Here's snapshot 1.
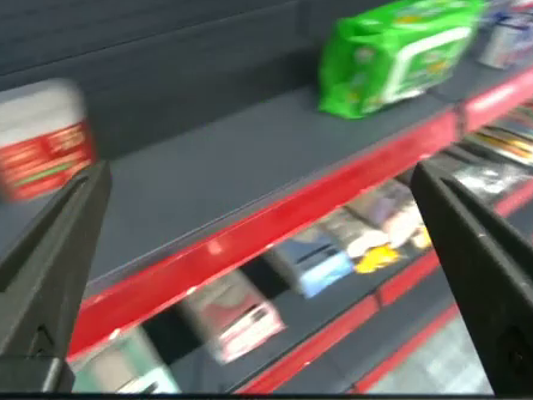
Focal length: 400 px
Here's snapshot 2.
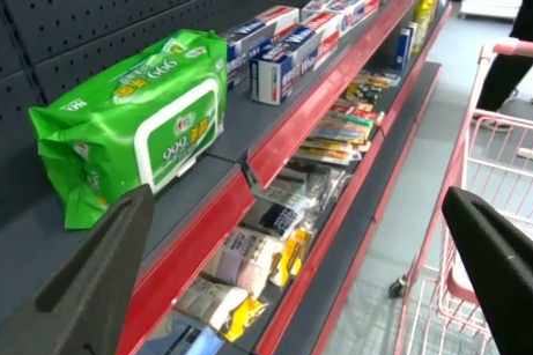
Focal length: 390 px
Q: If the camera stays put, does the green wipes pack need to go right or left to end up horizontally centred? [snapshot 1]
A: left
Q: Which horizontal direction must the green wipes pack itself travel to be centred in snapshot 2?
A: right
